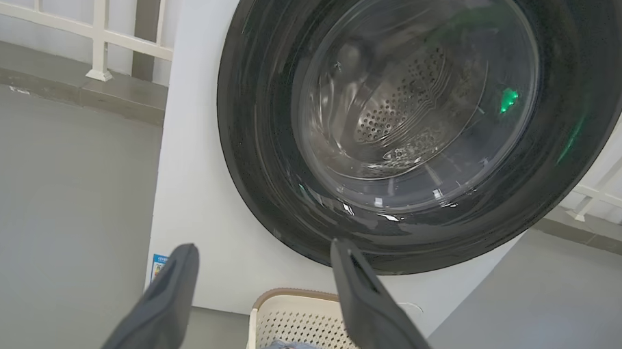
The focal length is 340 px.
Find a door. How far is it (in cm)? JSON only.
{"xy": [425, 110], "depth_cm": 45.8}
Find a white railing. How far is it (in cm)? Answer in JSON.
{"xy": [97, 28], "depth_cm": 105.8}
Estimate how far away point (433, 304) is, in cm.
63.1
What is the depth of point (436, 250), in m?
0.489
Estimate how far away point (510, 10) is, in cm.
35.7
